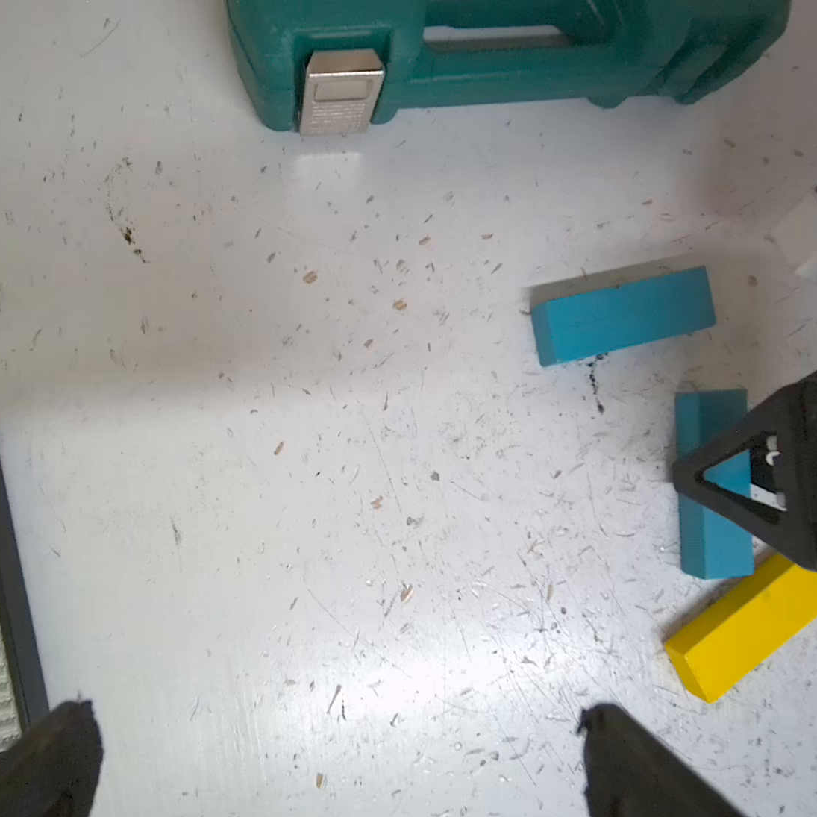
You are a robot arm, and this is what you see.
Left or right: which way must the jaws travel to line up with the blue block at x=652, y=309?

Hmm, right.

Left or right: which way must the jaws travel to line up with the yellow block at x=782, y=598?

Hmm, right.

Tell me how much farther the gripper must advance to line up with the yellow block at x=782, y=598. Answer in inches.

Still 5.5 inches.

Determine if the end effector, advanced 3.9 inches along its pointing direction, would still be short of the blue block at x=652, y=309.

yes

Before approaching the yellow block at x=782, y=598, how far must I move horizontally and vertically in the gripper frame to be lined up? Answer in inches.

Move 9.3 inches right and 3.9 inches down.

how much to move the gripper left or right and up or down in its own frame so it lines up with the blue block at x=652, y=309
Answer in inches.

Move 6.2 inches right and 1.2 inches up.

